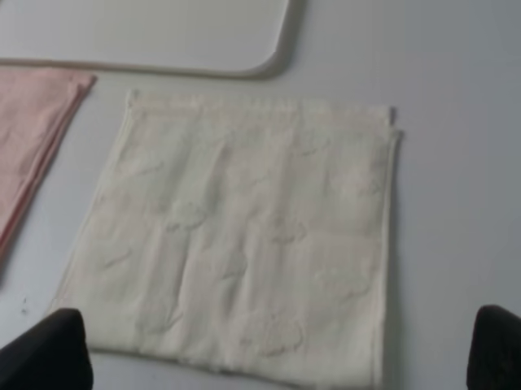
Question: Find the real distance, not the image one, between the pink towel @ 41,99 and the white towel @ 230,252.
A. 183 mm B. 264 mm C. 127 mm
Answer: B.

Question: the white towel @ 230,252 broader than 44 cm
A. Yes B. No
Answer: B.

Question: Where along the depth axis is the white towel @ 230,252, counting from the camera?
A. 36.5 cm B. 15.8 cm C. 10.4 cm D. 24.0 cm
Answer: A.

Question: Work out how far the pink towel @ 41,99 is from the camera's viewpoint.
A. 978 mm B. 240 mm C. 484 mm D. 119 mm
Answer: C.

